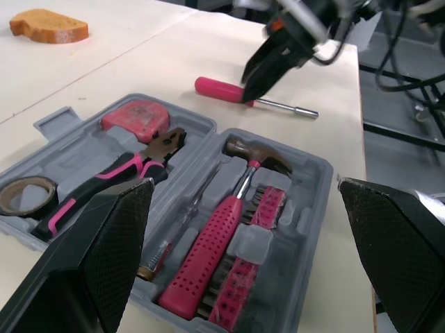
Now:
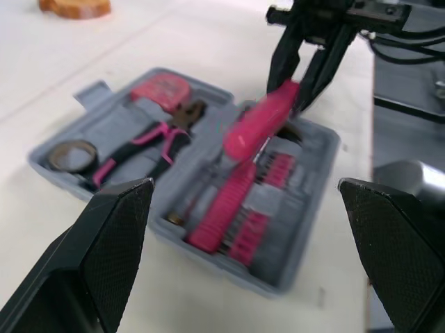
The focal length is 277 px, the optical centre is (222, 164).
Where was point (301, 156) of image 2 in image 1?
[291, 190]
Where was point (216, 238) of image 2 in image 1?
[194, 296]
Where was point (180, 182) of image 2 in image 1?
[152, 225]
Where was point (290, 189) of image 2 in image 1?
[281, 229]
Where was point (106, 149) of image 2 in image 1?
[67, 187]
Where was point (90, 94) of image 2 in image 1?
[54, 122]
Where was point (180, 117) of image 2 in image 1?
[156, 147]
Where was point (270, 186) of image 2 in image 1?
[258, 227]
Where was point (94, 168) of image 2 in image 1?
[50, 210]
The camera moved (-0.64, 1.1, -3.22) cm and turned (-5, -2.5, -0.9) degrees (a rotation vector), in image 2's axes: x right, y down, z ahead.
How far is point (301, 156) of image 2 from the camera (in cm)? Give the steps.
Match in image 1: (291, 190)
Lens distortion: small
Without the rotation = (291, 190) rotated by (5, 2.5, 0.9) degrees = (303, 167)
Disparity in y = 167 − 156 = 11 px
Pixels from centre = 167 − 164 = 3 px
Depth = (focal length × move down − pixels from centre × move ahead) ÷ disparity = (277 × 1.1 − 3 × (-3.22)) ÷ 11 = (304.7 − (-9.66)) ÷ 11 = 314.36 ÷ 11 = 28.6 cm
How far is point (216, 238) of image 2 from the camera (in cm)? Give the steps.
Match in image 1: (194, 296)
Lens distortion: small
Without the rotation = (194, 296) rotated by (5, 2.5, 0.9) degrees = (205, 267)
Disparity in y = 267 − 238 = 29 px
Pixels from centre = 267 − 164 = 103 px
Depth = (focal length × move down − pixels from centre × move ahead) ÷ disparity = (277 × 1.1 − 103 × (-3.22)) ÷ 29 = (304.7 − (-331.66)) ÷ 29 = 636.36 ÷ 29 = 21.9 cm
